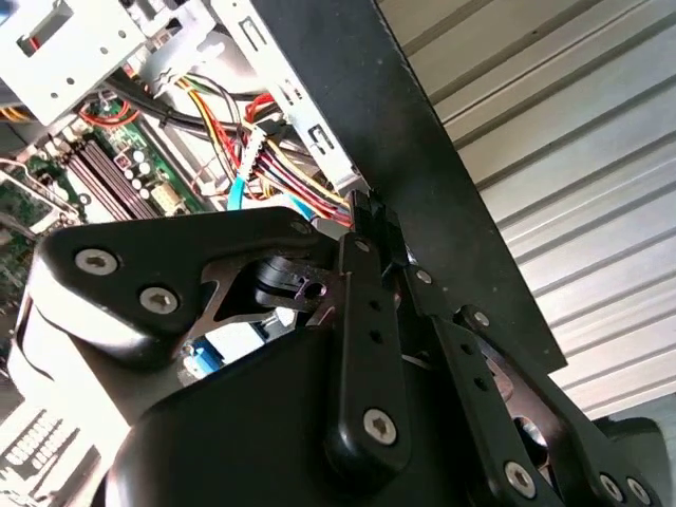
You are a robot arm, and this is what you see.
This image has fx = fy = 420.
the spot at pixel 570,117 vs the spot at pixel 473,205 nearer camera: the spot at pixel 473,205
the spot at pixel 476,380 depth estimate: 8.7 cm
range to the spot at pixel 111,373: 6.8 cm
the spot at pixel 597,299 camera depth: 37.4 cm
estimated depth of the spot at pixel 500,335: 11.9 cm
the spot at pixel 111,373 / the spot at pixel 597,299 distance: 41.0 cm
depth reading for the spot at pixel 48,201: 33.2 cm
